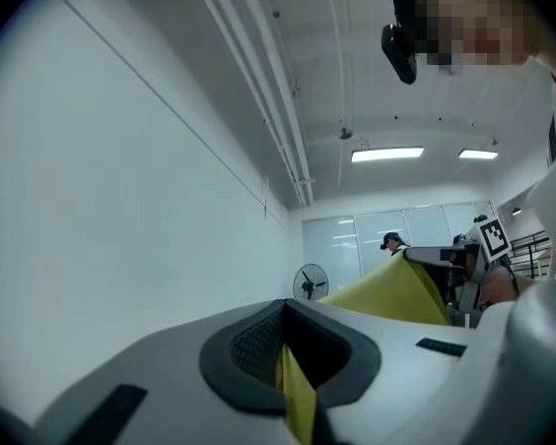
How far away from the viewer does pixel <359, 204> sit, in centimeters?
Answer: I'd say 281.0 cm.
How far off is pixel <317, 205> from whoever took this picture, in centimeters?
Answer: About 304.1 cm.
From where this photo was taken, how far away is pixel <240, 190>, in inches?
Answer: That's 51.9 in.
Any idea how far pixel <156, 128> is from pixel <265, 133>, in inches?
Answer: It comes to 78.4 in.
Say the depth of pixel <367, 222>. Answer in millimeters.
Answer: Looks like 2670 mm.
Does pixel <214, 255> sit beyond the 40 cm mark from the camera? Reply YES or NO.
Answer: YES.
